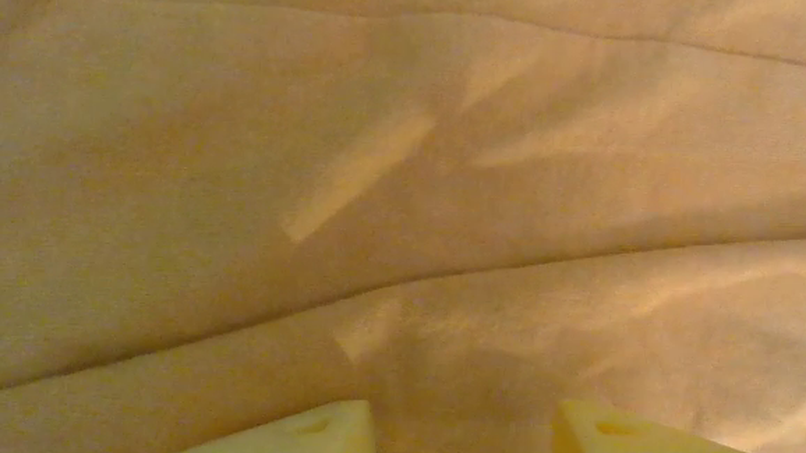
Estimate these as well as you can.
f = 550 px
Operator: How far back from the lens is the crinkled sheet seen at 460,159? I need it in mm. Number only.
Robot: 95
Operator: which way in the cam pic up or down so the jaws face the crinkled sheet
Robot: up
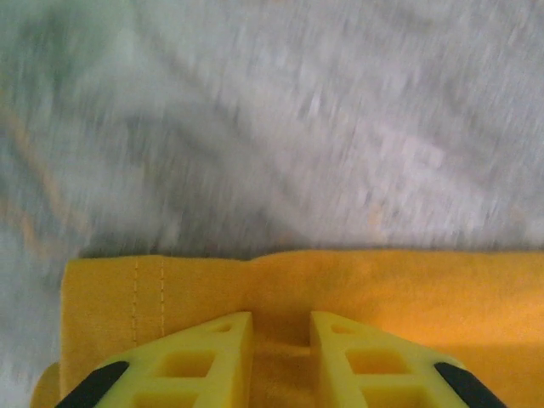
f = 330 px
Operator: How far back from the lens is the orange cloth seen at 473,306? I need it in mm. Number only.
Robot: 104
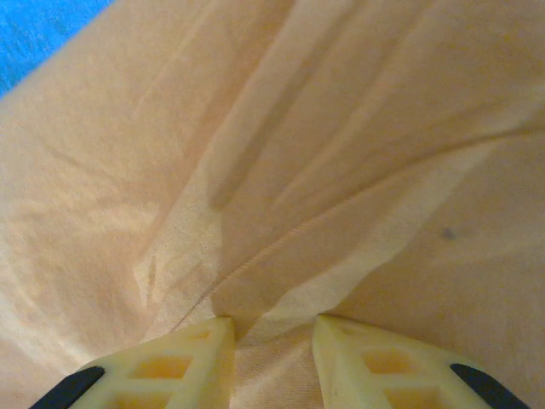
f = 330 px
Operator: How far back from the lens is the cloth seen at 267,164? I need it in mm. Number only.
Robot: 87
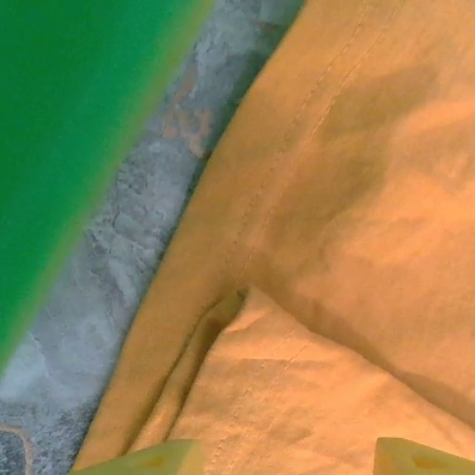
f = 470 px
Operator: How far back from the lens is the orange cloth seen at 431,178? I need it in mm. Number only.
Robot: 152
